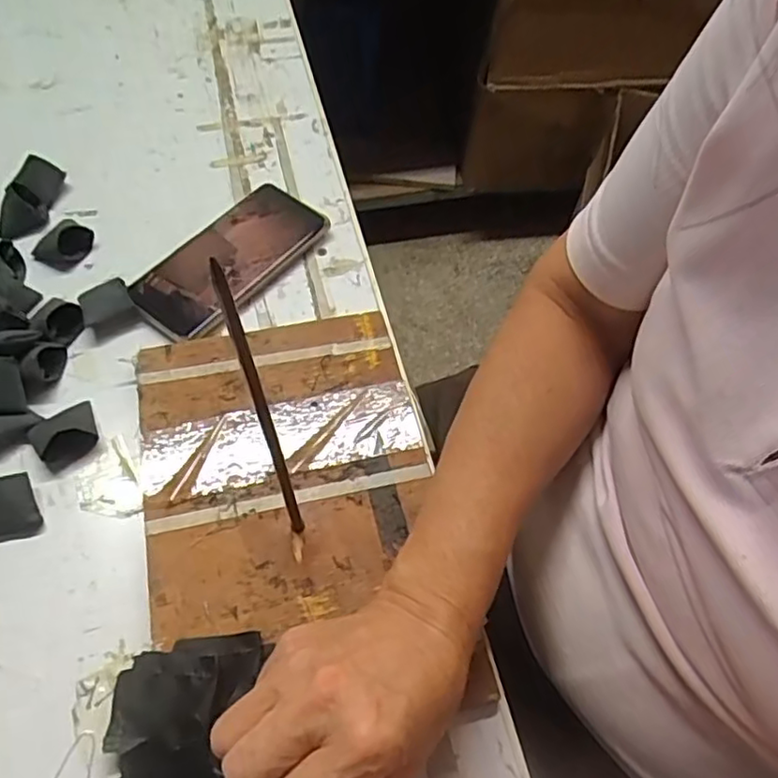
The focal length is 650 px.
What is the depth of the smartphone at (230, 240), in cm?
50.8
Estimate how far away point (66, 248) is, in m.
0.503
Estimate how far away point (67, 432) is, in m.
0.410
